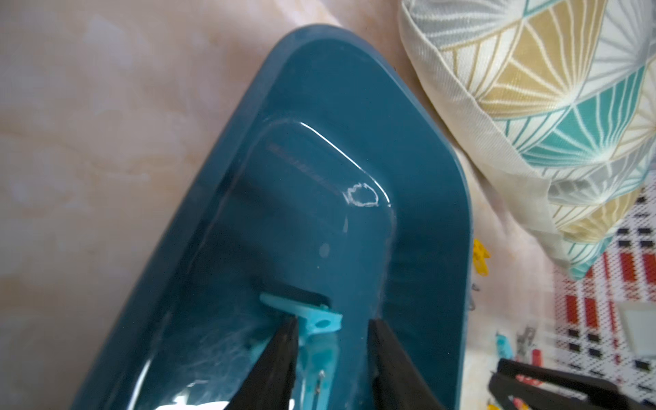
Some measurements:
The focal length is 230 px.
**Which is more close to camera, the spot at column 130, row 213 or the storage box at column 458, row 198? Format: JSON**
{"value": "spot at column 130, row 213"}

**The spot at column 563, row 73 and the spot at column 477, row 284: which one is nearer to the camera? Format: JSON**
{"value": "spot at column 563, row 73"}

**Let me know how far beyond the spot at column 115, row 133 the spot at column 275, row 173 sits along the viewing direction. I need it in metres. Format: JSON**
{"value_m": 0.04}

**How far is the spot at column 466, row 221 from me, looking through this camera (metres)? Format: JSON**
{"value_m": 0.16}

**What depth would a depth sensor at the camera report for the spot at column 600, row 241 (metres)? Format: JSON**
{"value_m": 0.28}

